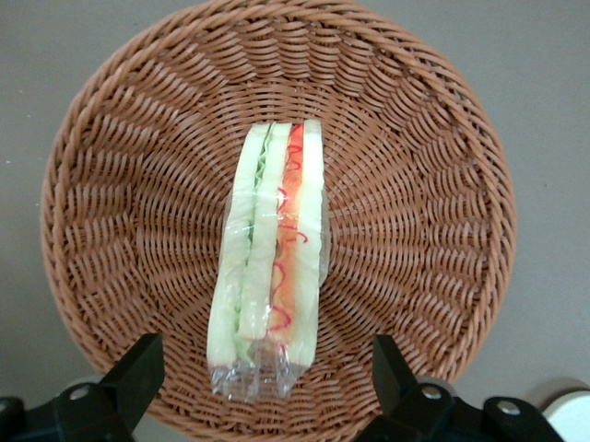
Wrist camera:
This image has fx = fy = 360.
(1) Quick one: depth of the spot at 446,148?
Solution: 22.5 centimeters.
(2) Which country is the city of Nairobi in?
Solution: Nairobi is in Kenya.
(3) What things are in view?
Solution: There is a wrapped sandwich in a round woven basket on a grey surface, two black gripper fingers, and part of a white round object at the lower right.
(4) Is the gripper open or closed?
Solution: It is open.
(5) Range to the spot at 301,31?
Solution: 20.6 centimeters.
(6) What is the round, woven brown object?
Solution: It is a wicker-style basket.
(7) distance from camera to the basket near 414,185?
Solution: 25.4 centimeters.
